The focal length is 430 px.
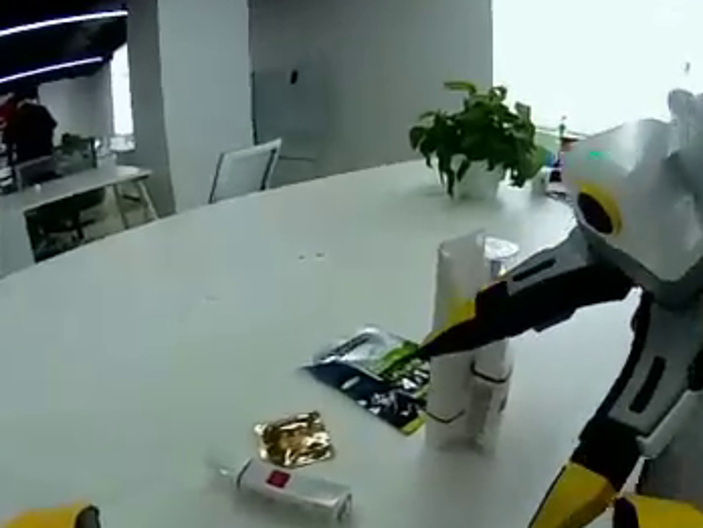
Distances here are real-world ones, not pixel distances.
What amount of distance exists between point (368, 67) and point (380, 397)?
2.98 metres

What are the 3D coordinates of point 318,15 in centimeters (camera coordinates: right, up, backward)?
(-27.0, 203.2, -304.7)

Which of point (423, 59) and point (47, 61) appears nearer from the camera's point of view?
point (423, 59)

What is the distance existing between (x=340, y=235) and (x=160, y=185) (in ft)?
7.81

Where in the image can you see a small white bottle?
[293,490]

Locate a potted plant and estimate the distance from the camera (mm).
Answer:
[481,132], 1045 mm

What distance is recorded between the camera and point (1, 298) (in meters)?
0.68

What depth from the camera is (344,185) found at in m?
1.39

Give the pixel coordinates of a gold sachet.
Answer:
[289,437]

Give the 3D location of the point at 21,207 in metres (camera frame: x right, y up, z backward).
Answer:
(-1.735, 0.356, -1.746)

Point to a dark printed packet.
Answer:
[368,375]

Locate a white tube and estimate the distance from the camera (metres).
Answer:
[449, 391], 0.317 metres

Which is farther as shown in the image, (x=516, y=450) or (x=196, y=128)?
(x=196, y=128)

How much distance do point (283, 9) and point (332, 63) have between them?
2.669 feet

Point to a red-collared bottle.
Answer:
(491, 371)

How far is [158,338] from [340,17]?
10.332 ft

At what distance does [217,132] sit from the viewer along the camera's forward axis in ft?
9.46

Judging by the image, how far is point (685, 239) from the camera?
0.13 meters

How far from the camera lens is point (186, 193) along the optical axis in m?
2.81

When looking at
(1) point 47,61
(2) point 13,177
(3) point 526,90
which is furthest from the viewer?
(1) point 47,61

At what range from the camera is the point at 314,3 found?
303.4 centimetres

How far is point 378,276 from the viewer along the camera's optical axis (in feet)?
2.24

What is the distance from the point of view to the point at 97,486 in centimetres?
29.0
